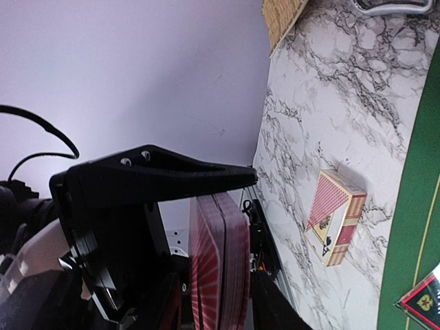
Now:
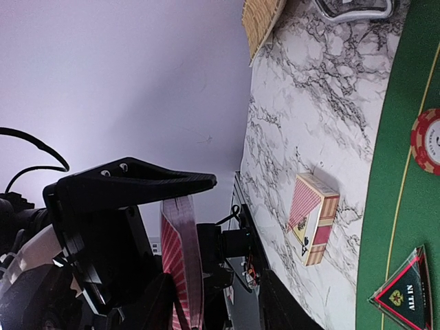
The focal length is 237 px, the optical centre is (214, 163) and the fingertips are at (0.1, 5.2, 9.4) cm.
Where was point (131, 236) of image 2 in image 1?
[150, 232]
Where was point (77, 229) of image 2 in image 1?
[89, 226]
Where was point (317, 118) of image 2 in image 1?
[344, 113]
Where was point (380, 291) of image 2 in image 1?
[408, 296]
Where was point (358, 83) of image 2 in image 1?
[392, 79]
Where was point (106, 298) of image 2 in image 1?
[118, 303]
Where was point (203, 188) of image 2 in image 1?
[245, 183]
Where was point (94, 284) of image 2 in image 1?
[106, 288]
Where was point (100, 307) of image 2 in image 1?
[111, 313]
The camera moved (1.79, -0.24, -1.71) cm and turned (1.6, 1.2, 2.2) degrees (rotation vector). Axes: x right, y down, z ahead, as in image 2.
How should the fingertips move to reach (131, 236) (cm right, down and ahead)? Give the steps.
Match in image 1: (150, 232)
Lens distortion: too large to triangulate
Depth by eye: about 16.5 cm
Right of the camera: about -6.2 cm
Down from the camera: about 5.5 cm
From the fingertips = (right, down, depth) - fingertips = (-6.2, 5.5, 16.5) - (0.1, 5.2, 9.4) = (-6.3, 0.3, 7.1) cm
Would the fingertips close on that exact spot? no
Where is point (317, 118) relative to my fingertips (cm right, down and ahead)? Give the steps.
Match in image 1: (344, 113)
Lens distortion: too large to triangulate
Depth by eye: about 25.3 cm
Right of the camera: about 11.9 cm
Down from the camera: about -5.1 cm
From the fingertips = (right, down, depth) - fingertips = (11.9, -5.1, 25.3) - (0.1, 5.2, 9.4) = (11.8, -10.3, 15.9) cm
Would the fingertips close on that exact spot? no
